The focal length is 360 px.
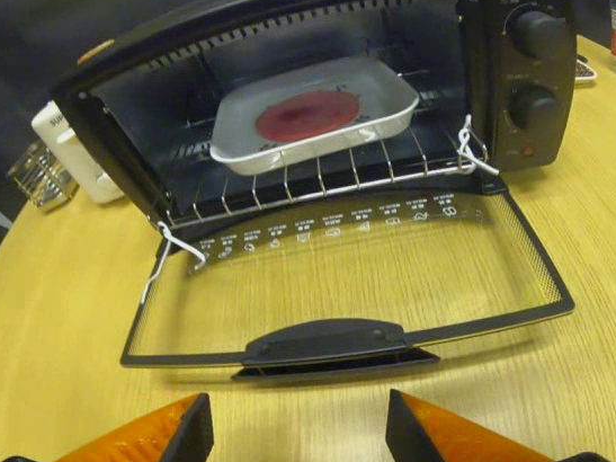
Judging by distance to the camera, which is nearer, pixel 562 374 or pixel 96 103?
pixel 562 374

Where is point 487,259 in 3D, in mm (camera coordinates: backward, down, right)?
(-215, 20, 117)

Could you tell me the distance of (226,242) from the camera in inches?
10.14

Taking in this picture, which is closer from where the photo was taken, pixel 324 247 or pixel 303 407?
pixel 303 407

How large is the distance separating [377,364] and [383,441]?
0.162 feet

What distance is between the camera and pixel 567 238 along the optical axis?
0.209m

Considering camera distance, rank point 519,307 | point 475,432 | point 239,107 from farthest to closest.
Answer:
point 239,107, point 519,307, point 475,432

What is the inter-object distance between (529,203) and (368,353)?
0.615 ft

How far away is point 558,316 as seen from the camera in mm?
137

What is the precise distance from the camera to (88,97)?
0.588 ft

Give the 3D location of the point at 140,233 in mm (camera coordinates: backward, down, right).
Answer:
(-312, 1, -155)

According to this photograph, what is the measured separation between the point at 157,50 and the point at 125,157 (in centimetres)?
9.6

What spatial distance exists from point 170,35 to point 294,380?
223 mm

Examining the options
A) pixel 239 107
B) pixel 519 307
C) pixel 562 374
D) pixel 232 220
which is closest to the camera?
pixel 562 374

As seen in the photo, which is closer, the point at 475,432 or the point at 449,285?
the point at 475,432

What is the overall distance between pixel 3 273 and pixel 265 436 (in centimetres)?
41.8

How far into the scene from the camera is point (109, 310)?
259 mm

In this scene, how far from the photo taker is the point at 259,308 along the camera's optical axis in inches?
9.08

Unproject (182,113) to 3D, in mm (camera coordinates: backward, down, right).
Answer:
(-322, -133, -121)

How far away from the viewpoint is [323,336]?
161 millimetres

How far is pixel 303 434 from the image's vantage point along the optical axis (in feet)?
0.549

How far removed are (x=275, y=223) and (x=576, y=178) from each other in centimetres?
25.4

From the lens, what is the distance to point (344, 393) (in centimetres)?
18.0
